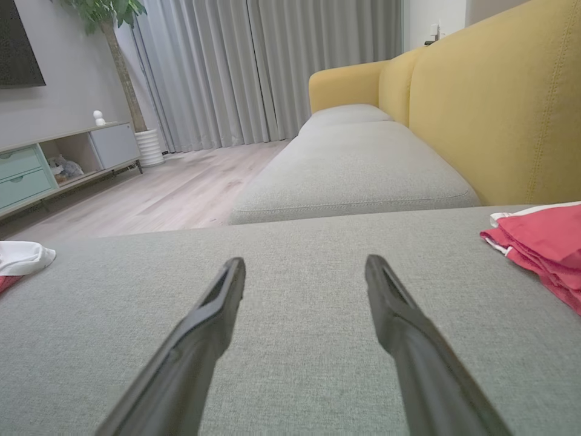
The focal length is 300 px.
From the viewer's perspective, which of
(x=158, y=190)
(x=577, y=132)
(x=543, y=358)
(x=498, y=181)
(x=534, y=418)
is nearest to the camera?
(x=534, y=418)

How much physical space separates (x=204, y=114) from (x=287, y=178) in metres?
3.392

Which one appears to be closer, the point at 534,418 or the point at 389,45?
the point at 534,418

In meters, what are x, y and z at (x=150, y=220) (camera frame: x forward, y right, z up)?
(1.716, -0.788, -0.018)

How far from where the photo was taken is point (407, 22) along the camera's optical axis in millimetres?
2805

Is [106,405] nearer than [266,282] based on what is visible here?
Yes

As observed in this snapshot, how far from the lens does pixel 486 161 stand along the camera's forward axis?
25.43 inches

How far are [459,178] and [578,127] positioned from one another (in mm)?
215

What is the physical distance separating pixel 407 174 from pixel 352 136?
52.0 centimetres

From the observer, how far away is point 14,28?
218.2 centimetres

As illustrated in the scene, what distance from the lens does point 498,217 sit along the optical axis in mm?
329

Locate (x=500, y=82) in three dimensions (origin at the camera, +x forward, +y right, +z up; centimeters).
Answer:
(59.3, 42.1, 27.1)

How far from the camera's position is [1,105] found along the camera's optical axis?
2.131 m

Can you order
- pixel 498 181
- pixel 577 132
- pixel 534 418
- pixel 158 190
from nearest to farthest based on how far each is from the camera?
pixel 534 418 → pixel 577 132 → pixel 498 181 → pixel 158 190

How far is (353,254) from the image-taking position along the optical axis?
330mm

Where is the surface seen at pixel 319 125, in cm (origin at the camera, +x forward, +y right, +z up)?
(176.1, 16.6, 53.2)

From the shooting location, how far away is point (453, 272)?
27.7 centimetres

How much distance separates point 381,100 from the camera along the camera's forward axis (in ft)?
7.729

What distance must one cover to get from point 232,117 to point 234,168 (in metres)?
1.344

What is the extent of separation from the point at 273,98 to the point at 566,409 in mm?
3746

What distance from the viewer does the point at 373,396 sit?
179 mm

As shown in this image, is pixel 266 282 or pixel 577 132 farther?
pixel 577 132

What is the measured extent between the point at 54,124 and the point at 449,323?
3.193 m
